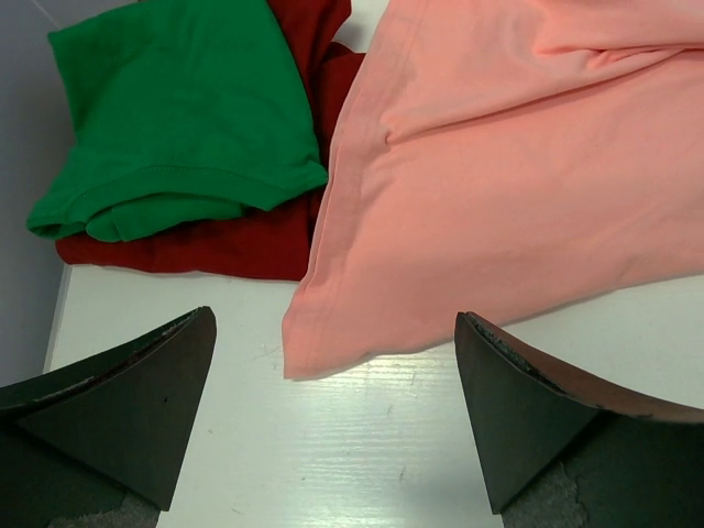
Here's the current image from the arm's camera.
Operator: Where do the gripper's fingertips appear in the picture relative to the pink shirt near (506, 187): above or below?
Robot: below
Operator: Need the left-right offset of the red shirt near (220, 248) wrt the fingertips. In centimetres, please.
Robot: 9.6 cm left
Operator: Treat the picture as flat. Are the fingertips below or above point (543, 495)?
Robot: above
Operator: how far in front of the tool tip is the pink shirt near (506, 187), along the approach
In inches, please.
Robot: 6.6 in
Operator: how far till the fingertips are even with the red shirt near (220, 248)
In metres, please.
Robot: 0.140 m
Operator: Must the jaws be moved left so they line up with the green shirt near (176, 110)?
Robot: yes
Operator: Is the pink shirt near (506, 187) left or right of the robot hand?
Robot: right
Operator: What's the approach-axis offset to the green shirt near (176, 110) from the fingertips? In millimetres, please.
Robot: 225 mm
